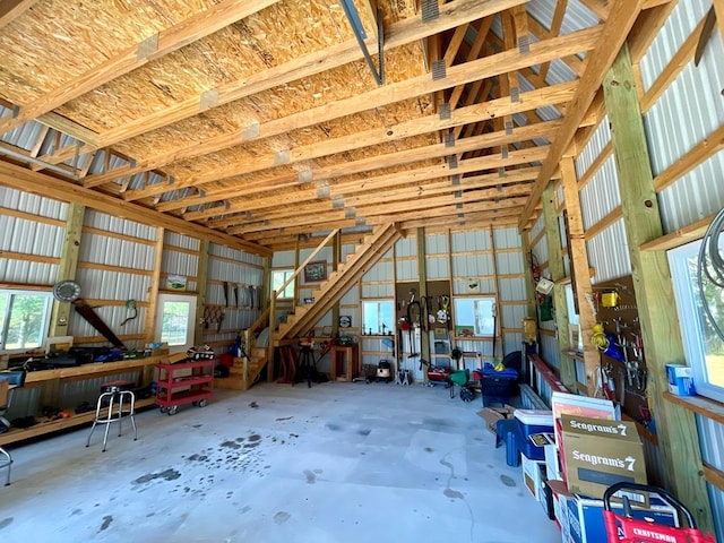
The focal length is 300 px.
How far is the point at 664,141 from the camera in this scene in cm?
207

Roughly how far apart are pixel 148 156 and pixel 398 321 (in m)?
6.65

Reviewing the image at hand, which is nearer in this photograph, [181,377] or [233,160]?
[233,160]

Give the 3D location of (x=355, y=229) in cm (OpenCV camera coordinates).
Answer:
(-19, -131, 934)

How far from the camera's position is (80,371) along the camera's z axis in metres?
4.58

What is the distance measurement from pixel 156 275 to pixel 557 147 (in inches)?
308

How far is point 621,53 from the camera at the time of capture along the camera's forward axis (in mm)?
2391

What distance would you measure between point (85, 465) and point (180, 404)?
6.70ft

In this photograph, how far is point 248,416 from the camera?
5215 millimetres

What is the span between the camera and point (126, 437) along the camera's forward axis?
431cm

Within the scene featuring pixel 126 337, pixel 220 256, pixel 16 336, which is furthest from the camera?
pixel 220 256

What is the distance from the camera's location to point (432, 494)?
9.54 feet

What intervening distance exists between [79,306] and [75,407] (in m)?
1.74

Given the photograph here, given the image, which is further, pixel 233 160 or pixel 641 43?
pixel 233 160

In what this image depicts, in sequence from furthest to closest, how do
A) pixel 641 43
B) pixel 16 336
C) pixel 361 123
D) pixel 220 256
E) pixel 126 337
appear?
1. pixel 220 256
2. pixel 126 337
3. pixel 16 336
4. pixel 361 123
5. pixel 641 43

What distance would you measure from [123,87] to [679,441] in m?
5.71

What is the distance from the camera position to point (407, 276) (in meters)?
8.78

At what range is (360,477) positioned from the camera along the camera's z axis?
321 centimetres

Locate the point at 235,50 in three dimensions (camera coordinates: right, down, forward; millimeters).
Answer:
(-1166, -2044, 2783)

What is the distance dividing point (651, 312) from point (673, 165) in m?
0.98

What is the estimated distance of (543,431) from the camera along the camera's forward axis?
300 cm

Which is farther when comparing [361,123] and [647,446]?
[361,123]

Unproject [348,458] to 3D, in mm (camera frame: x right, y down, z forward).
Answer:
(-158, 2272, 3654)
